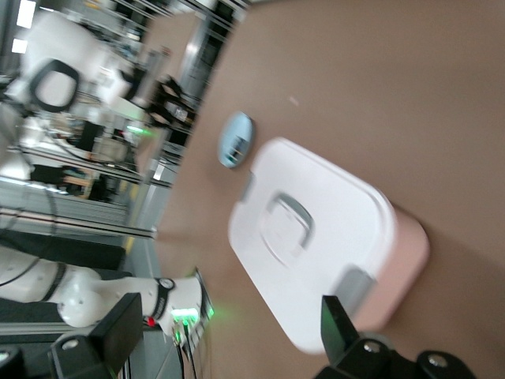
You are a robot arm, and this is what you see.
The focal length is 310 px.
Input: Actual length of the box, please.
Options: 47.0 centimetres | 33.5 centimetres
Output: 33.5 centimetres
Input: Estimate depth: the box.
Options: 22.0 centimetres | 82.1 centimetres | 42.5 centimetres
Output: 42.5 centimetres
